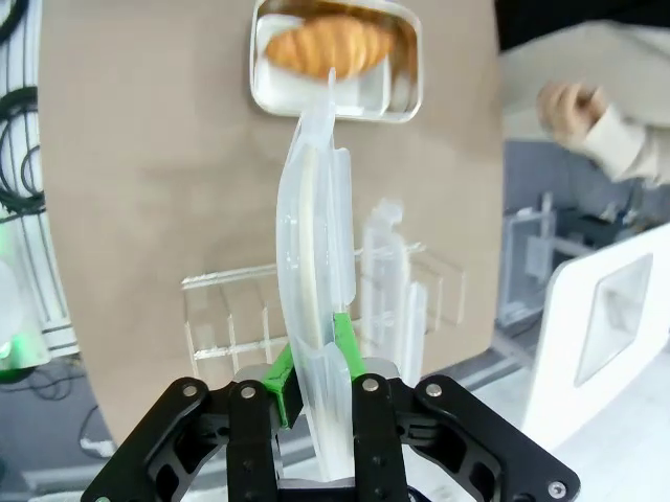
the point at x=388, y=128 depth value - 17.2 inches
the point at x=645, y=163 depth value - 15.0 inches
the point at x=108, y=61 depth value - 11.8 inches
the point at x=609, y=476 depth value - 43.5 inches
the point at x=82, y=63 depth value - 11.3 inches
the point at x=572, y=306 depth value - 27.5 inches
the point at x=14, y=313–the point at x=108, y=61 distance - 14.5 inches
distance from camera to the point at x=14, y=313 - 15.6 inches
